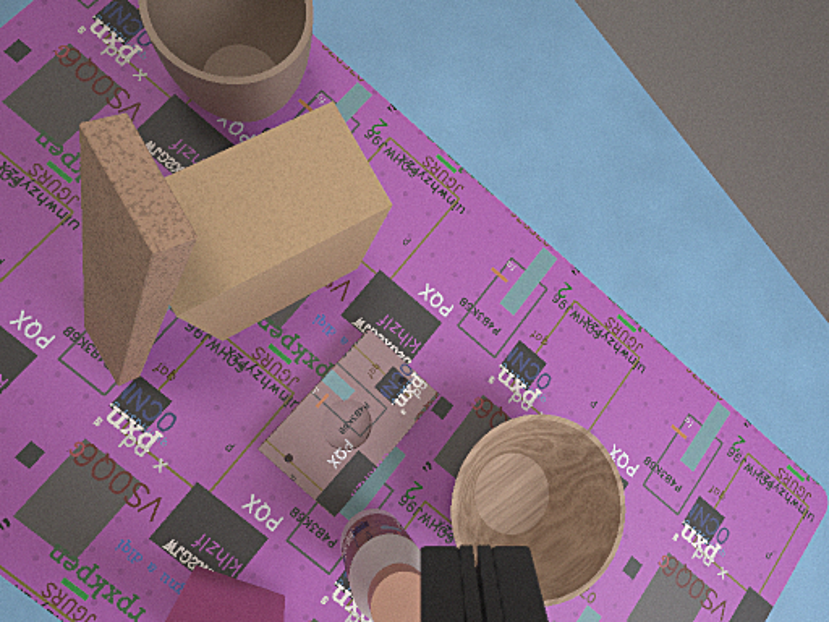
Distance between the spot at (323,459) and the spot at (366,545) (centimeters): 7.1
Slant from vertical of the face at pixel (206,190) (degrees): 90
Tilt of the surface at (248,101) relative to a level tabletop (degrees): 86
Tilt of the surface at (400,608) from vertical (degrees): 90
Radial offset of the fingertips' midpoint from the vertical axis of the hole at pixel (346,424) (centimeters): 0.4
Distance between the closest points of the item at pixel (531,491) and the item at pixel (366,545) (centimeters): 2.2
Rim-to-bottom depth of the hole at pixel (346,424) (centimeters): 0.6
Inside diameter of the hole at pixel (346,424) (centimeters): 3.2
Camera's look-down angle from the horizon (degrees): 77
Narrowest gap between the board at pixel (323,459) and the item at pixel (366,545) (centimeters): 1.1
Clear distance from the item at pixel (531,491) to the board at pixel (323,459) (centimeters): 4.3
